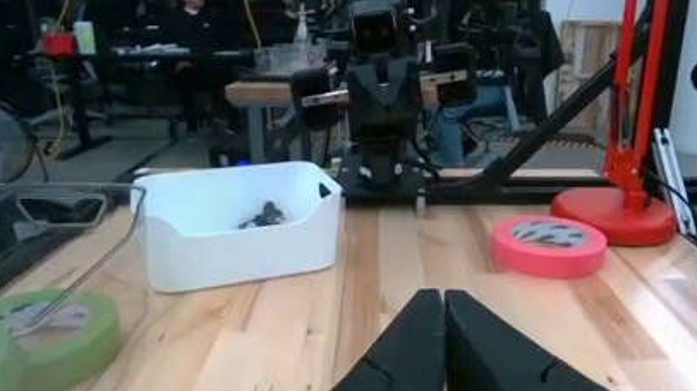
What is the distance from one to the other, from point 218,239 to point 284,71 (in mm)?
1948

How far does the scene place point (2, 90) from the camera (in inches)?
177.49

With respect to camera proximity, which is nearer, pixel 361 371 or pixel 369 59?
pixel 361 371

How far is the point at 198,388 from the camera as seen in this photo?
39.4 centimetres

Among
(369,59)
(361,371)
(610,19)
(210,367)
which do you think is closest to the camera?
(361,371)

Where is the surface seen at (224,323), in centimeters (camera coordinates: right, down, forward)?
(-10.4, 10.9, 47.6)

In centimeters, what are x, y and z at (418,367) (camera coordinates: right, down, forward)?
(0.9, 2.2, 7.1)

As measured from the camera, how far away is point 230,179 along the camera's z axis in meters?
0.643

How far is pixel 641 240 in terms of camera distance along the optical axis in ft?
1.987

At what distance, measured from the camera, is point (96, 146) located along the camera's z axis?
453.4 centimetres

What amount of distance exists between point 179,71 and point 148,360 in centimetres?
410.9

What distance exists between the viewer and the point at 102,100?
480.2 cm

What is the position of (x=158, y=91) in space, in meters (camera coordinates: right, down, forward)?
(-1.514, -0.829, 4.628)

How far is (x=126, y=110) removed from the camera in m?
4.844

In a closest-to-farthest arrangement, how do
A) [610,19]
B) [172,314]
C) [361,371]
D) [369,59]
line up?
[361,371], [172,314], [369,59], [610,19]

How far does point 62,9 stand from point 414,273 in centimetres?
473.1

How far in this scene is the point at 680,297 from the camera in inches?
19.41

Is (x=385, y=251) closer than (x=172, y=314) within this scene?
No

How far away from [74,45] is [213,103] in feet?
3.269

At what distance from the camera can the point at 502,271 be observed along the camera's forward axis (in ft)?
1.821

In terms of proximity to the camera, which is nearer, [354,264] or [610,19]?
[354,264]

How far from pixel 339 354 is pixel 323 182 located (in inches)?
9.26

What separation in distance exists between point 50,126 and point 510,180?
4496 mm
